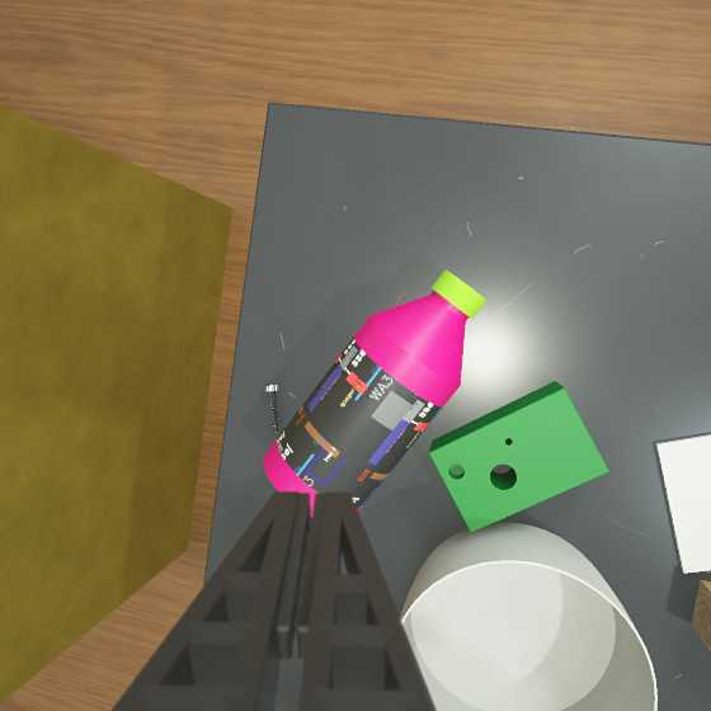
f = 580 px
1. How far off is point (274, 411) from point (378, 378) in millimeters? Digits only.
106
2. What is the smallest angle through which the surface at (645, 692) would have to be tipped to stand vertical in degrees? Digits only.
1
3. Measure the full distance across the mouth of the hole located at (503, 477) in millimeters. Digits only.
15
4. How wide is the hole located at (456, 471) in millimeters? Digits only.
9
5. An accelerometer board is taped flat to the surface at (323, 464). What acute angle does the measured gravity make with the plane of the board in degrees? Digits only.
90
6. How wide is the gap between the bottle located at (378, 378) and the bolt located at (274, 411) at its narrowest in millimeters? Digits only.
15
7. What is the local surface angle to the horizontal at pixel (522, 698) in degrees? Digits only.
0
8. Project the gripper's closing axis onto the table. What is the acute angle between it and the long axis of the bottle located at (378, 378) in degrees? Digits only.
53
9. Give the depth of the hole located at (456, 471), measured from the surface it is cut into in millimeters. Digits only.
9
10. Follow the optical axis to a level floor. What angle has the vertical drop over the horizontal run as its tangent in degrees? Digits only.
78
